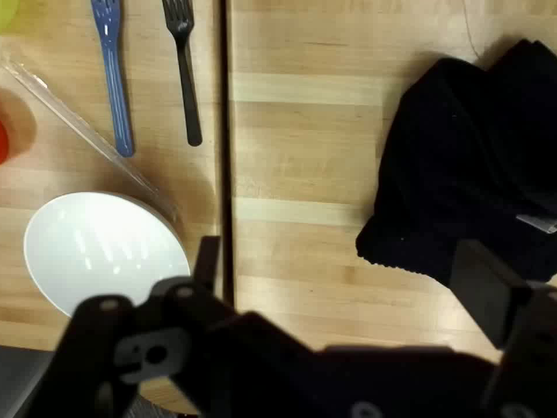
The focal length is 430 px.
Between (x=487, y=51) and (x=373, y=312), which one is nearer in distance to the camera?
(x=487, y=51)

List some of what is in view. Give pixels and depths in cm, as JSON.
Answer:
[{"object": "white bowl", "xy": [104, 249], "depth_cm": 48.4}]

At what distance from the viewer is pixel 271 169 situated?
17.42 inches

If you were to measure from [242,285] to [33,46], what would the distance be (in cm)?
33.4

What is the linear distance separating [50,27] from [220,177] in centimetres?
21.3

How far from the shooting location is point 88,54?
39.9cm

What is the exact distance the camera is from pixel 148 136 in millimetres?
436

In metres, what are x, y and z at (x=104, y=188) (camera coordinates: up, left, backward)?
(0.022, 0.193, -0.465)

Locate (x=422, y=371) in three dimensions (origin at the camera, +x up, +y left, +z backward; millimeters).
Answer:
(-34, -30, -91)

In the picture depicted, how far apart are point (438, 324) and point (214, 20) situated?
1.379 feet

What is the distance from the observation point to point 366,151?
16.78 inches

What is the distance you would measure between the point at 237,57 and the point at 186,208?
0.569 feet

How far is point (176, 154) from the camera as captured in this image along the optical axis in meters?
0.44

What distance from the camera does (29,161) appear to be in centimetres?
45.6

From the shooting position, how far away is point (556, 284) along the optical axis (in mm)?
473

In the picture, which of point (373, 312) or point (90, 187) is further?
point (373, 312)

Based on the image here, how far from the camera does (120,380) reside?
0.350 ft

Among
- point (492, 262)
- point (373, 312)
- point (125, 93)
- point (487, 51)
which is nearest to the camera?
point (492, 262)
